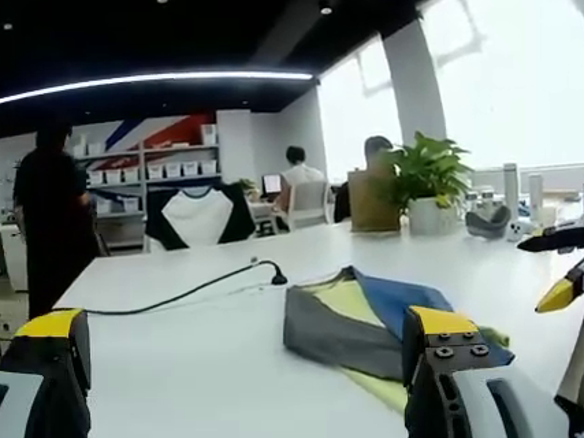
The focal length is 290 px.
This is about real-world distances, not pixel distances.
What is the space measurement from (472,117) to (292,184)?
189.5 cm

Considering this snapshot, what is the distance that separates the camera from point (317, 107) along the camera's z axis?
14.915ft

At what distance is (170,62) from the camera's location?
315.3 cm

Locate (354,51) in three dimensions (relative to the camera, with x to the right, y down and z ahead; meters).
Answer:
(0.934, -2.221, 3.373)

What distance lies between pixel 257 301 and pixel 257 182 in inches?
195.13

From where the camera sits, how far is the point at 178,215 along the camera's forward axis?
1.18 m

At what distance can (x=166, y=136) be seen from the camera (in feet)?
15.92

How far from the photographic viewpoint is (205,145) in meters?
5.02

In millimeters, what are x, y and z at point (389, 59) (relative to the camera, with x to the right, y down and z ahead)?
(1209, -1803, 2870)

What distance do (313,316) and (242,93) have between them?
5.12 metres

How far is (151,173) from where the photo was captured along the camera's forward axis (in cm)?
462.5

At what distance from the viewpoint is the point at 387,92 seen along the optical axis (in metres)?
3.13

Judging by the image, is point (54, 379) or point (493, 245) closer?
point (54, 379)

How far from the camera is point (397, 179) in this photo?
99.8 cm

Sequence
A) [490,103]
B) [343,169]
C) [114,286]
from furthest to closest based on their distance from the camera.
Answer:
1. [343,169]
2. [490,103]
3. [114,286]

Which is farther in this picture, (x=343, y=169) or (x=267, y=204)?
(x=343, y=169)

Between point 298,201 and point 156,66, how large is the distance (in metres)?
2.66

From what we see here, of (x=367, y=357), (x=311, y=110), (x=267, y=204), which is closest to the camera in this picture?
(x=367, y=357)

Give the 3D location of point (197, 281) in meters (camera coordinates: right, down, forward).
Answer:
(-0.238, 0.164, 0.702)

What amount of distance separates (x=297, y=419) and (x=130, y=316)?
15.41 inches

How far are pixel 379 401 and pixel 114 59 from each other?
13.007 ft

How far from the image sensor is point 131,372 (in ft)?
0.98

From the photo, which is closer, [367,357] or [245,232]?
[367,357]
